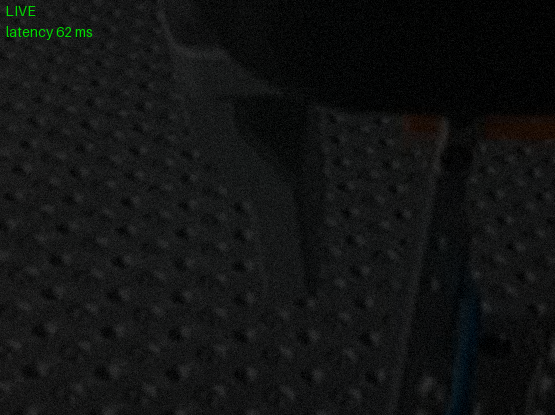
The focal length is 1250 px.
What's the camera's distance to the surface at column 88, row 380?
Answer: around 37 cm
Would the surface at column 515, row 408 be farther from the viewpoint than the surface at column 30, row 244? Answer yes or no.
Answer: no
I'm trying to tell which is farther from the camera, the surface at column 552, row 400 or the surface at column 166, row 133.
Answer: the surface at column 166, row 133
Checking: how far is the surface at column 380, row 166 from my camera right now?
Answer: around 50 cm
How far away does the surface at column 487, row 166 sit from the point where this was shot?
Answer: around 51 cm
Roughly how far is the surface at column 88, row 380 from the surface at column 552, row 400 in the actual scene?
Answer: around 21 cm
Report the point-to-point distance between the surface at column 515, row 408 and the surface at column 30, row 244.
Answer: around 27 cm
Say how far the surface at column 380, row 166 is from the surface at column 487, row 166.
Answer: around 5 cm
